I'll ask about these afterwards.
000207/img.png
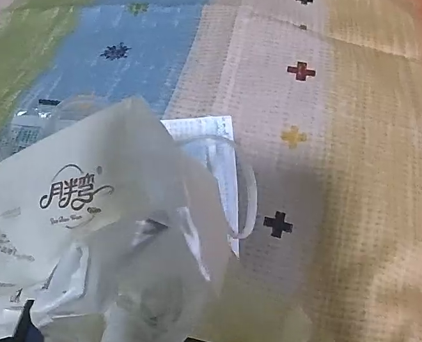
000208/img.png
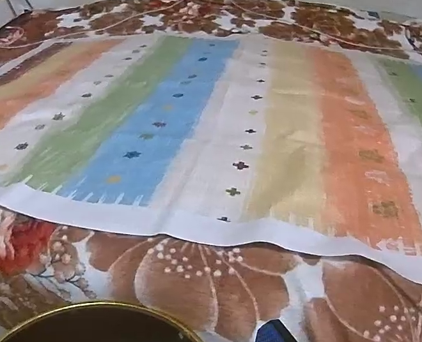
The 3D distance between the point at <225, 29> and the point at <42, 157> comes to 85 cm.
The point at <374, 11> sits 126 cm from the camera.
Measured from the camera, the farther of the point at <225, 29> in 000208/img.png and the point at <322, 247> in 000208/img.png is the point at <225, 29> in 000208/img.png.
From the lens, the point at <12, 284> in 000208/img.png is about 40 cm away.
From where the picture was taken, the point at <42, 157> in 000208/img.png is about 52 cm away.
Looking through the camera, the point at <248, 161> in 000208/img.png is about 51 cm away.
